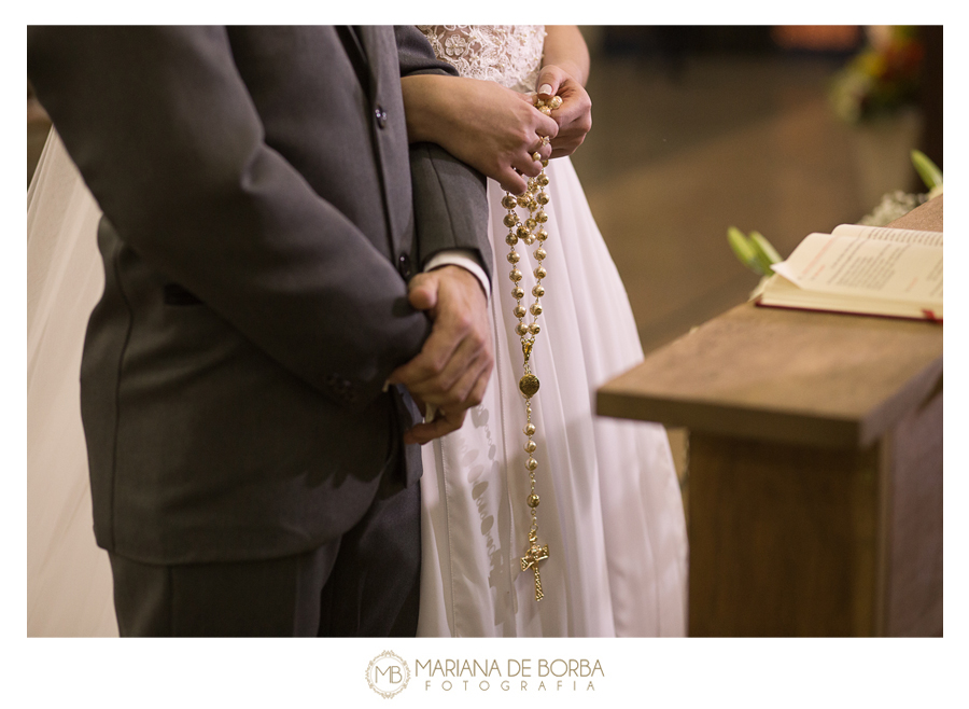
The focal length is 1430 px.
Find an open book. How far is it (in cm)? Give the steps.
Location: (860, 274)
Edges: (768, 280), (940, 269)
Size in pixels = sqrt((940 - 768)^2 + (280 - 269)^2) = 172 px
True size: about 19.8 cm
Distance = focal length * true size / size in pixels = 1430 * 19.8 / 172 = 164.6 cm
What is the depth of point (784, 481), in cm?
145.7
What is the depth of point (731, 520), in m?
1.492
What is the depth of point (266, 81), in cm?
154.1
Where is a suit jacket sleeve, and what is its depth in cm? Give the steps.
Location: (222, 198)
Edges: (54, 27), (387, 373)
Size in pixels = sqrt((387 - 54)^2 + (373 - 27)^2) = 480 px
True size: about 49.5 cm
Distance = focal length * true size / size in pixels = 1430 * 49.5 / 480 = 147.5 cm
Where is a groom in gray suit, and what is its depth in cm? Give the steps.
Location: (265, 316)
Edges: (243, 27), (286, 630)
Size in pixels = sqrt((286 - 243)^2 + (630 - 27)^2) = 605 px
True size: about 66.9 cm
Distance = focal length * true size / size in pixels = 1430 * 66.9 / 605 = 158.1 cm
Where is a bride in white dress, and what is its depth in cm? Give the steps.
Location: (463, 468)
Edges: (32, 371), (673, 473)
Size in pixels = sqrt((673 - 32)^2 + (473 - 371)^2) = 649 px
True size: about 92.7 cm
Distance = focal length * true size / size in pixels = 1430 * 92.7 / 649 = 204.3 cm
